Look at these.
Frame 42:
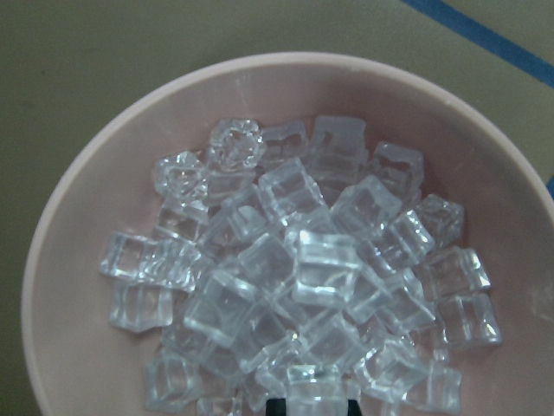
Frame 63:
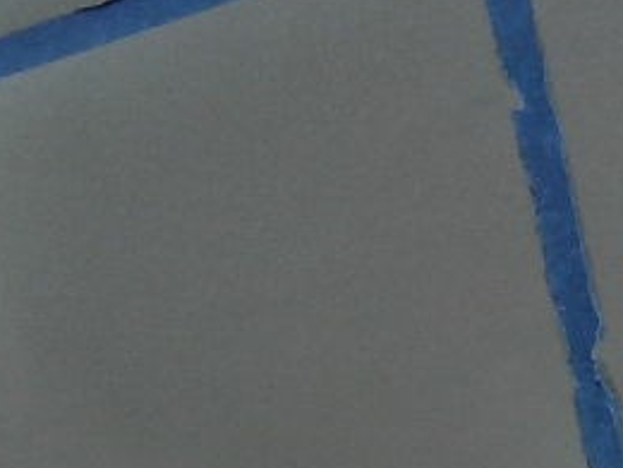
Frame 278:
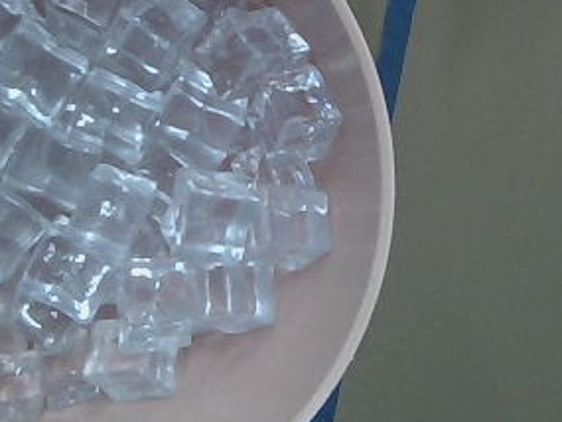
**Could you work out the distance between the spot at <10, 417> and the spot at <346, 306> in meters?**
0.121 meters

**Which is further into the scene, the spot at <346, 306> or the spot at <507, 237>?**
The spot at <507, 237>

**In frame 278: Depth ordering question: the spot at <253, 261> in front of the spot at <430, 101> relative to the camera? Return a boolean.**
True

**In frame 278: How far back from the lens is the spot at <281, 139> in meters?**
0.279 meters

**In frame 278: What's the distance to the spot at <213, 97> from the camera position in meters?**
0.276 meters

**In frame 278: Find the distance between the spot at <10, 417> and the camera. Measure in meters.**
0.301 meters

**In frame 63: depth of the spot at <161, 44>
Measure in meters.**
0.275 meters

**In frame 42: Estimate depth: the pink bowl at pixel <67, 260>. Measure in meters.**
0.158 meters

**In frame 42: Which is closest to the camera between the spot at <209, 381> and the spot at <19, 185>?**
The spot at <209, 381>

